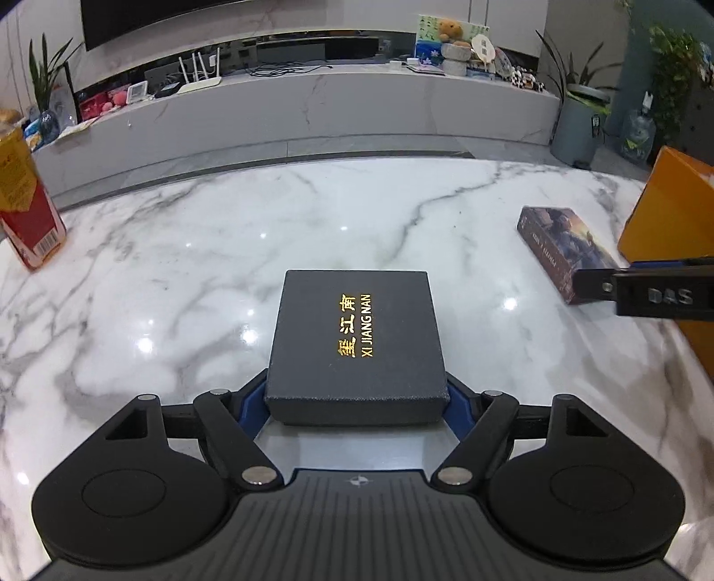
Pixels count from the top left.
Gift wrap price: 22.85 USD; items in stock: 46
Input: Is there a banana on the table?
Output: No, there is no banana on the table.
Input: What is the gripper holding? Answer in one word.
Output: Box
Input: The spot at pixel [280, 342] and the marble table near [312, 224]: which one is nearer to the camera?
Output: Between the spot at pixel [280, 342] and the marble table near [312, 224], the one closer to the camera is the spot at pixel [280, 342].
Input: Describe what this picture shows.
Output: A robot gripper holds a small dark box with gold lettering over a white marble table, with a few other packages nearby and a long shelf in the background.
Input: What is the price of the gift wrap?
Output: The gift wrap costs 22.85 USD.
